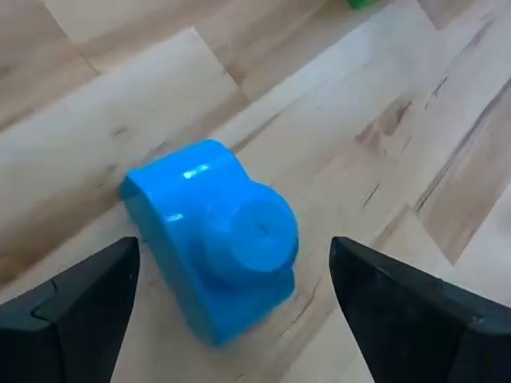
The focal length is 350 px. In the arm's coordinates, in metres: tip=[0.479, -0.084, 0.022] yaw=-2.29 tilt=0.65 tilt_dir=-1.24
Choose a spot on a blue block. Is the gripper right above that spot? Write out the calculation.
Blue block: at (215, 239)
Spot straight below the gripper: (238, 254)
Offset right in the picture ≈ -0.016 m
Offset up in the picture ≈ 0.003 m
Picture right, in the arm's axes = (cos(yaw), sin(yaw)) = (cos(-2.29), sin(-2.29)) = (-0.659, -0.752)
Picture up, in the arm's axes = (-sin(yaw), cos(yaw)) = (0.752, -0.659)
Move = offset right × picture right + offset up × picture up = -0.016 × (-0.659, -0.752) + 0.003 × (0.752, -0.659) = (0.013, 0.010) m
Goal = tip + move = (0.479, -0.084) + (0.013, 0.010) = (0.492, -0.074) m
Length of the move = √(0.013² + 0.010²) = 0.016 m
Lined up (within 0.02 m)? 0.016 < 0.02, so yes
